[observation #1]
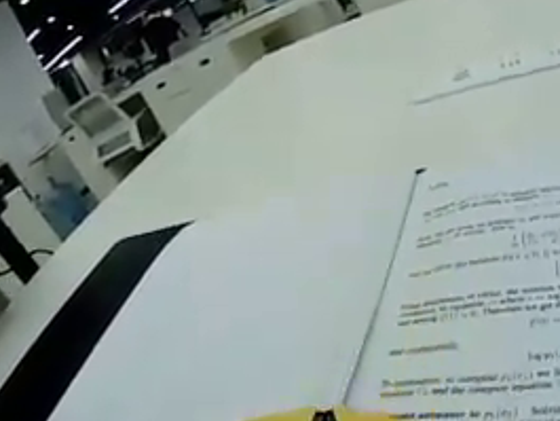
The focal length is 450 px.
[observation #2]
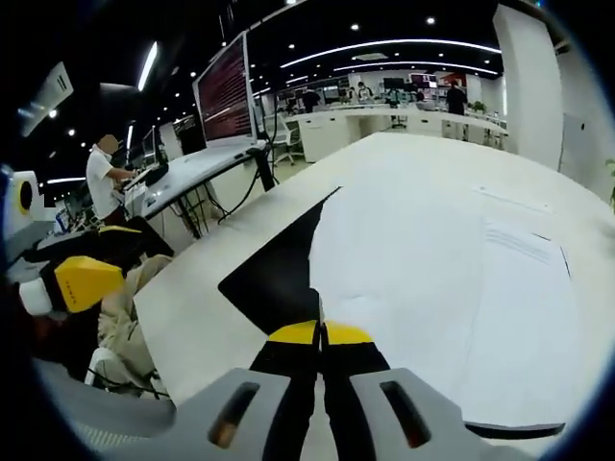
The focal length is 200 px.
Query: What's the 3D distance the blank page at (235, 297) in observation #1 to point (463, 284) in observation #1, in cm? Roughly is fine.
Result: 11 cm
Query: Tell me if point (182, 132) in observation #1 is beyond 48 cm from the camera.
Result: Yes
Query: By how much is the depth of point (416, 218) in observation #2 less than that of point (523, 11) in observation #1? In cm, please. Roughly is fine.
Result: 12 cm
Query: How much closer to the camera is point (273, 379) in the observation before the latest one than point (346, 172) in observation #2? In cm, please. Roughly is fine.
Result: 34 cm
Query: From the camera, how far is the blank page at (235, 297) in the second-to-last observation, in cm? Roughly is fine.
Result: 22 cm
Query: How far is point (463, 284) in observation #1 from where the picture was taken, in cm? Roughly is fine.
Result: 14 cm
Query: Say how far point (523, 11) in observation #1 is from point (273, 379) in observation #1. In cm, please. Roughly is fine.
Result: 47 cm
